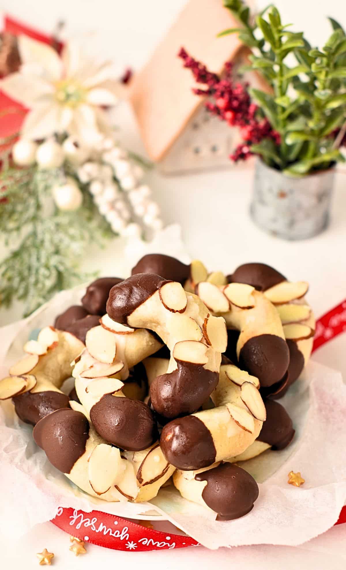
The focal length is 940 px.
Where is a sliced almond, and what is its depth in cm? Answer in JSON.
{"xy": [104, 468], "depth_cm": 38.5}
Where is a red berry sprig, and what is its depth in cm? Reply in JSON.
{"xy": [231, 105], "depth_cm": 55.9}
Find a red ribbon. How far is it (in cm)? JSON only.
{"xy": [116, 532], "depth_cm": 39.8}
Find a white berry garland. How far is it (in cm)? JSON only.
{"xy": [99, 180], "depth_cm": 60.0}
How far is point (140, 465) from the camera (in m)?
0.39
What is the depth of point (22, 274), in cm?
55.5
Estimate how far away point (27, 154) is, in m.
0.58
